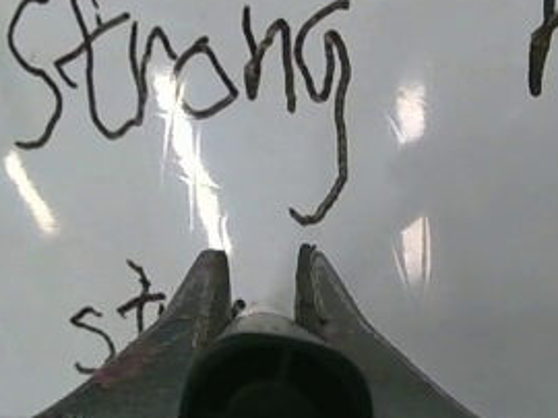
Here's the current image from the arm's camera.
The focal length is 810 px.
Where along the depth axis is pixel (156,38), counting from the camera? Answer in centimetres. 21.7
Estimate depth: pixel (437,336). Answer in centimetres. 20.2
Find the distance between pixel (104,25) and pixel (304,42). Answer in centimetres. 6.0
Give the depth of pixel (304,42) relative to the camera. Answer in centimetres. 19.9
Tell me: pixel (383,77) or pixel (104,25), which is nearer the camera? pixel (383,77)
Checking: how far is pixel (515,17) from my camera right now? Answer in centimetres. 17.7
What is the distance between the camera and pixel (463,40)? Answer in centimetres. 18.2
